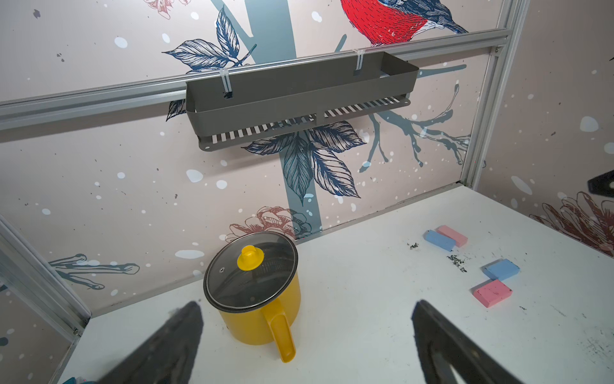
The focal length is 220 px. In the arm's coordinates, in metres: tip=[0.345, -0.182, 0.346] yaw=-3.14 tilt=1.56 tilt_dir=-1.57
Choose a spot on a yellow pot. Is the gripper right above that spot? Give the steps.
Yellow pot: pixel (252, 290)
Where the gripper would land: below the picture
Error right in the picture ≈ -0.111 m
Error up in the picture ≈ 0.179 m
Picture right, in the arm's axes = (cos(yaw), sin(yaw)) = (cos(-3.14), sin(-3.14)) = (-1.000, -0.002)
Picture up, in the arm's axes = (-sin(yaw), cos(yaw)) = (0.002, -1.000)
Move = error right × picture right + error up × picture up = -0.111 × (-1.000, -0.002) + 0.179 × (0.002, -1.000) = (0.111, -0.179) m
Target = tip + move = (0.345, -0.182) + (0.111, -0.179) = (0.456, -0.361) m
Length of the move = √(0.111² + (-0.179)²) = 0.211 m
Lined up (within 0.02 m)? 0.211 ≥ 0.02, so no
